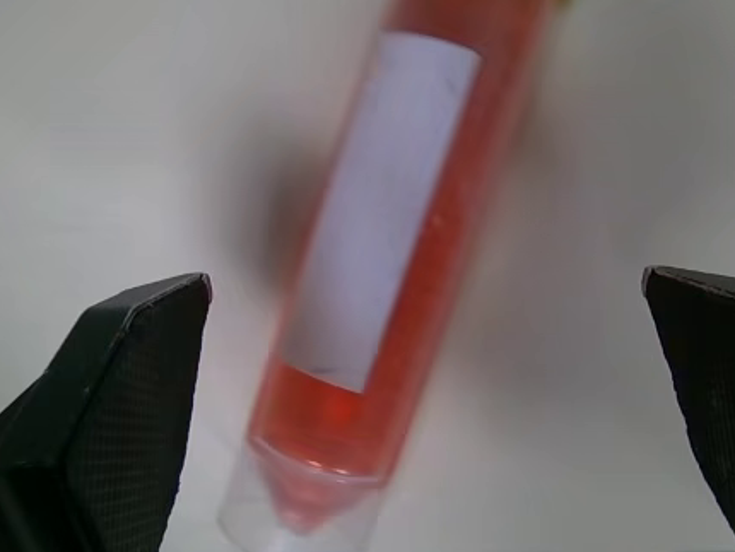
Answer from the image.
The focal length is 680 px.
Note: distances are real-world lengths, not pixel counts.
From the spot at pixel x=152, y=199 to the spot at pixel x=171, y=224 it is 0.006 m.
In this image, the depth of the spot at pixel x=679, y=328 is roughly 0.093 m.
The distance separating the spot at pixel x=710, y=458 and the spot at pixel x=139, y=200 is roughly 0.101 m.
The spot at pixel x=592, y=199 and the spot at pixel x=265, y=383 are 0.067 m apart.
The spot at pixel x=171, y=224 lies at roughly 0.124 m from the camera.
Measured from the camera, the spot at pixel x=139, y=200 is 0.124 m away.
